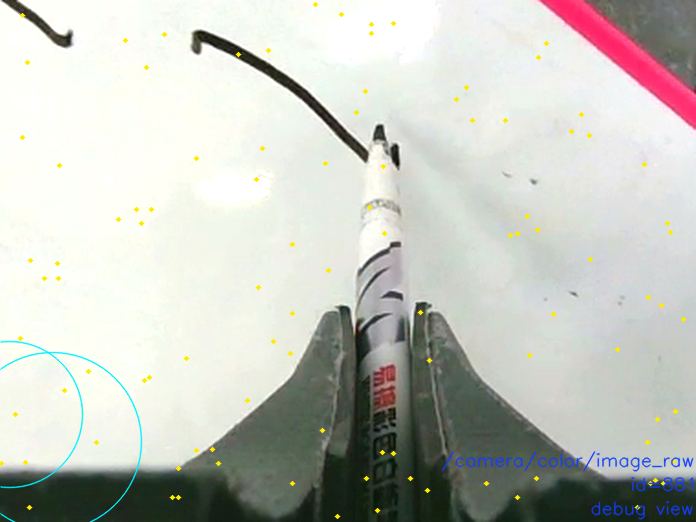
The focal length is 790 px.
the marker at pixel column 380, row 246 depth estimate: 150 mm.
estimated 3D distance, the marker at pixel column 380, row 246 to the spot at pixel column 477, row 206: 58 mm.
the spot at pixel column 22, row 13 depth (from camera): 203 mm.
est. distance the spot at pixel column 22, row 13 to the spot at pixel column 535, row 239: 142 mm.
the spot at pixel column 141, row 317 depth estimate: 242 mm.
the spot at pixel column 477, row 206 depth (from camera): 200 mm.
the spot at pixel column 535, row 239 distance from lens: 200 mm.
